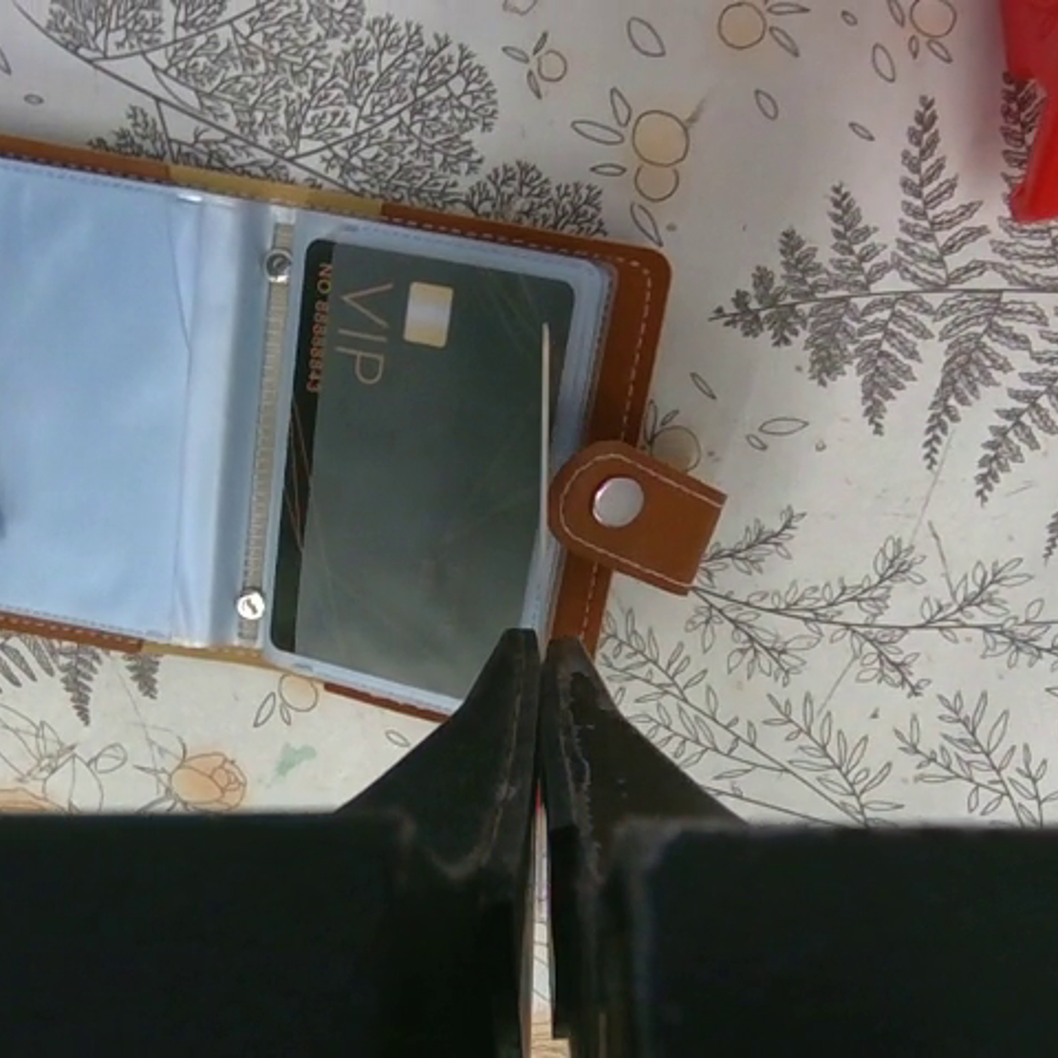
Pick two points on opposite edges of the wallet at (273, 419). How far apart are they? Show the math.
Real size ≈ 10.2 cm
Endpoints: (232, 659), (314, 187)
Size in pixels = √((314 - 232)² + (659 - 187)²) = 479 px
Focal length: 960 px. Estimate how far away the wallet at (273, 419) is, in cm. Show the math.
Distance from the camera = focal length · real size / size in pixels = 960 · 10.2 / 479 = 20.4 cm
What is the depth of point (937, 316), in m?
0.183
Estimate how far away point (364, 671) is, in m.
0.202
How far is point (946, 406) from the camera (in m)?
0.188
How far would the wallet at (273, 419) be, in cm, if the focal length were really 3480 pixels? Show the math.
Distance from the camera = focal length · real size / size in pixels = 3480 · 10.2 / 479 = 74.1 cm
